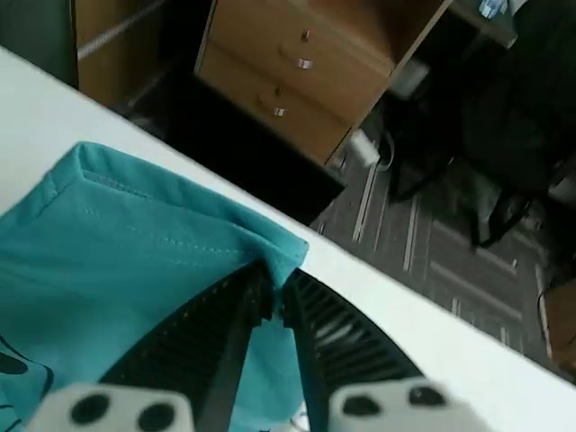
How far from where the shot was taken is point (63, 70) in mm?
1116

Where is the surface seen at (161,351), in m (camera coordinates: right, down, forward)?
(-0.027, 0.031, 0.091)

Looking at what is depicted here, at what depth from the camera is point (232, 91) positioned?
1392 millimetres

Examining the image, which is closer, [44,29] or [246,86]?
[44,29]

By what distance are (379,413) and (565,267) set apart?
2.475 meters

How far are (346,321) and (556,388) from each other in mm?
567

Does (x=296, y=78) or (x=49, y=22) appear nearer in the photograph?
(x=49, y=22)

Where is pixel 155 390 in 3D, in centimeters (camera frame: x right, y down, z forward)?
(-2.4, 3.4, 7.8)

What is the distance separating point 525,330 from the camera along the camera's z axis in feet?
5.620

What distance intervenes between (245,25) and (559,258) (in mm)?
1940

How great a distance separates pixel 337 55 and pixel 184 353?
121.9 cm

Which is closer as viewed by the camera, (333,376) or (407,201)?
(333,376)

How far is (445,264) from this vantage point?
68.98 inches

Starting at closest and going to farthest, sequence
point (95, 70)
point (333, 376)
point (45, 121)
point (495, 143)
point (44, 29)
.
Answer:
point (333, 376) < point (45, 121) < point (44, 29) < point (95, 70) < point (495, 143)

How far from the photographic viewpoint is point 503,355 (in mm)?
512

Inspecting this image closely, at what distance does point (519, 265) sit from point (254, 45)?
1.594 metres

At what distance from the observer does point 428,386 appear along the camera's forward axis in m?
0.077

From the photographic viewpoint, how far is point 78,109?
0.482 m

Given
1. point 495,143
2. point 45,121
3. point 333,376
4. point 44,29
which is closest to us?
point 333,376

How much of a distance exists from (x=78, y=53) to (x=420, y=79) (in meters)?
1.407

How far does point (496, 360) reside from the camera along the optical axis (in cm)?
50.4

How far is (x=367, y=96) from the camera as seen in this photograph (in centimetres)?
125.4

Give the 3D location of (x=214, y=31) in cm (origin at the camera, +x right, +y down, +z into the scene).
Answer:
(-20.9, -54.5, 125.4)
